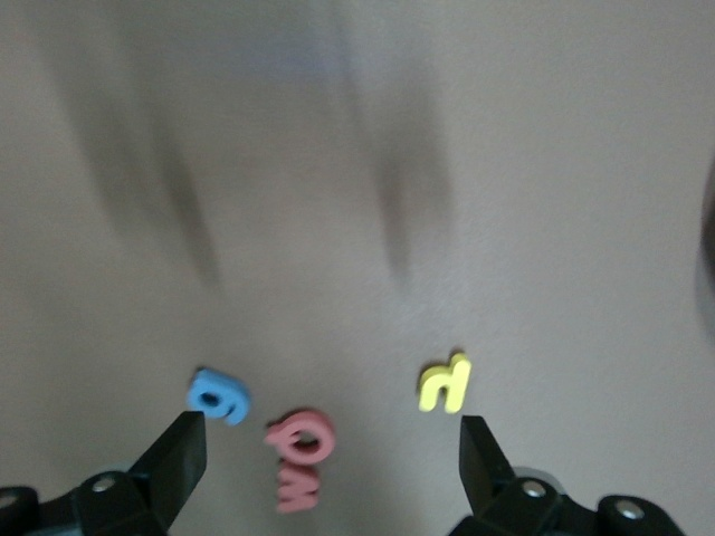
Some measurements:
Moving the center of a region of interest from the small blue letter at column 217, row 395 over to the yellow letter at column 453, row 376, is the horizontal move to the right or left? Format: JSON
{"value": "right"}
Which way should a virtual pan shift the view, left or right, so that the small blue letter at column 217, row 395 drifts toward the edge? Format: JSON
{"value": "right"}
